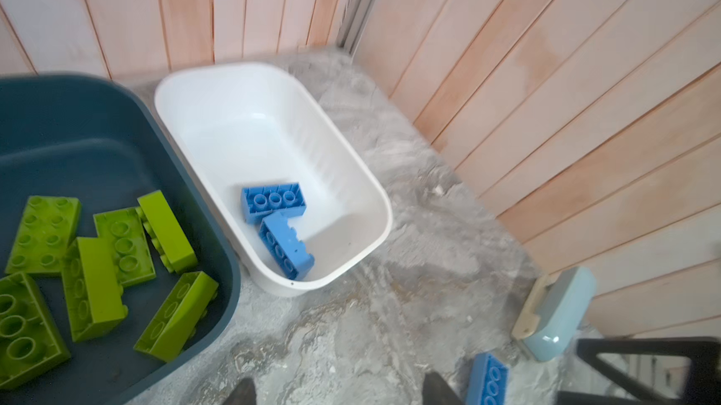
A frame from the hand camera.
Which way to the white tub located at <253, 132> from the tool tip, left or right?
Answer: left
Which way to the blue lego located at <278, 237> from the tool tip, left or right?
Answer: left
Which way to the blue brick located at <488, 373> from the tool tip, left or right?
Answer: right
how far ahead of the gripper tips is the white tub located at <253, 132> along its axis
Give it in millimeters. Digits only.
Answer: 305
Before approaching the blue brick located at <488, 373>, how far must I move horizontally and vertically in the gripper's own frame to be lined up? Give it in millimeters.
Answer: 162 to the right and 185 down
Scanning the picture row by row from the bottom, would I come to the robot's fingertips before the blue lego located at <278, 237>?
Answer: yes
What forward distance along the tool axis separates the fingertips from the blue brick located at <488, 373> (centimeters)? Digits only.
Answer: 14.6
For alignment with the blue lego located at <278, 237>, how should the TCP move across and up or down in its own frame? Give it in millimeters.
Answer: 59 to the left and 42 down
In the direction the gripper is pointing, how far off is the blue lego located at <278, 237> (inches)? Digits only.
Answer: 6.9
